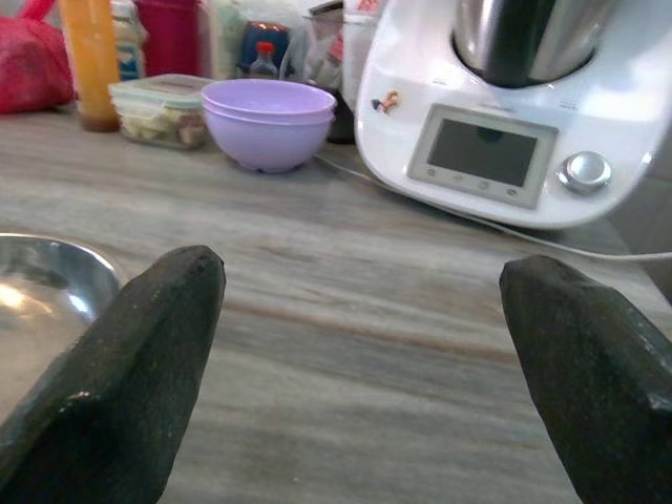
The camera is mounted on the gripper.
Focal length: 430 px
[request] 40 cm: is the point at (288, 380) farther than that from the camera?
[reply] no
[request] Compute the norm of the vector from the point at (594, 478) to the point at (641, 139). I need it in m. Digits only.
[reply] 0.389
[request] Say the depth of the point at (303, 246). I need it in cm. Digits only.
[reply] 32.5
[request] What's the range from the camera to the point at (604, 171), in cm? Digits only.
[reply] 35.5
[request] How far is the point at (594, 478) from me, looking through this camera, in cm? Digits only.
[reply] 6.7
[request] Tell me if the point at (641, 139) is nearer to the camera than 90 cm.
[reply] yes
